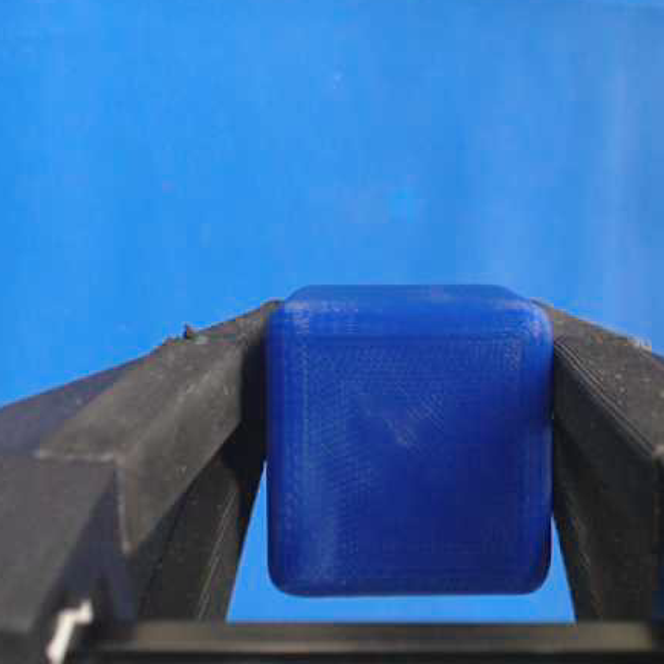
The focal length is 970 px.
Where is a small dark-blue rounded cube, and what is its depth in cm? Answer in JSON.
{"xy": [407, 444], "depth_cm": 12.6}
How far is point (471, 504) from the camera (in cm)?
12.6
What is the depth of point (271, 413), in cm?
12.8
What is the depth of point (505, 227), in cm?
37.6
